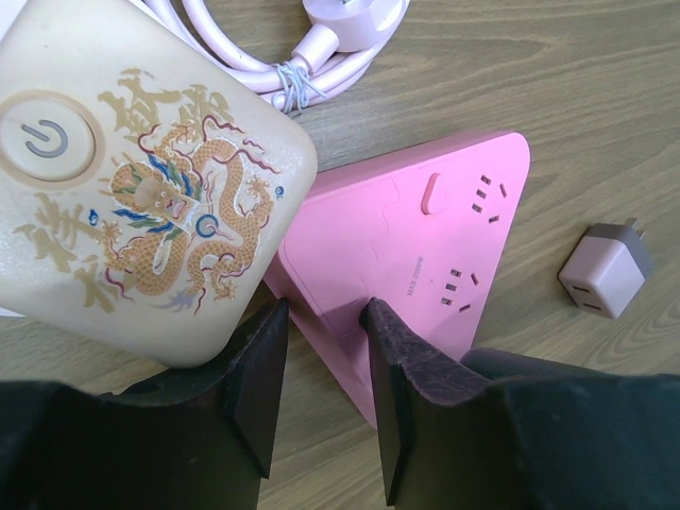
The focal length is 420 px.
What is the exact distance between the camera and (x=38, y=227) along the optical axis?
7.1 centimetres

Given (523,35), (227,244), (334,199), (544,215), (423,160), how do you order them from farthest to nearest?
(544,215), (523,35), (423,160), (334,199), (227,244)

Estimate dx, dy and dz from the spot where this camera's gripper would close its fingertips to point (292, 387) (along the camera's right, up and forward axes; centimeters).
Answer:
(-1.7, -4.1, 3.9)

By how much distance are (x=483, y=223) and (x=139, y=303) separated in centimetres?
14.3

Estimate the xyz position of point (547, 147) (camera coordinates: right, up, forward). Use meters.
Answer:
(0.118, 0.066, 0.238)

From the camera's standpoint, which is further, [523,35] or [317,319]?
[523,35]

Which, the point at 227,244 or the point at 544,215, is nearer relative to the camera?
the point at 227,244

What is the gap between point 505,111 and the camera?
8.67 inches

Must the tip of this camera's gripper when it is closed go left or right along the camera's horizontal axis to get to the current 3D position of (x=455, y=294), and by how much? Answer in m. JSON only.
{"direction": "right", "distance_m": 0.054}

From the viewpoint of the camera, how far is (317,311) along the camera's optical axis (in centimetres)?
13.8

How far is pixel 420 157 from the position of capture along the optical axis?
0.158 m

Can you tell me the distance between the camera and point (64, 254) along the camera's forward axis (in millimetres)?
73

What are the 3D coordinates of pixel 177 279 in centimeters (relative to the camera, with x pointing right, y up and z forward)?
(-3.3, -0.4, 8.3)

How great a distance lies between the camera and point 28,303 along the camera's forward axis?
72 millimetres

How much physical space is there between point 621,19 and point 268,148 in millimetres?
273

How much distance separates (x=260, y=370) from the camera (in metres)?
0.107

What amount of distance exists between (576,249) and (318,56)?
7.72 inches

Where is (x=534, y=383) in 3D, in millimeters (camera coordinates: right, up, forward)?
(16, -10, 34)

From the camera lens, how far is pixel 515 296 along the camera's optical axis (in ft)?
0.799

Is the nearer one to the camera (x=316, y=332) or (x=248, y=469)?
(x=248, y=469)

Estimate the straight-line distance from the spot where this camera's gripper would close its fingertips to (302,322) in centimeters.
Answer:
1.5

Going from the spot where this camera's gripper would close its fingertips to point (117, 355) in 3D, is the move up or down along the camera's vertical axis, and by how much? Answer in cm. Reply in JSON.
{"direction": "down", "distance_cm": 1.9}

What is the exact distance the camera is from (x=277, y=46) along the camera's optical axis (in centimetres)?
16.5

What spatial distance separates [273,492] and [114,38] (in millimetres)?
190

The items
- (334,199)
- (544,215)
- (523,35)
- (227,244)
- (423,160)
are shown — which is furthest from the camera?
(544,215)

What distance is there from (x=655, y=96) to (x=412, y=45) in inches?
7.68

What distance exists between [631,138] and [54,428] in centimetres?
33.2
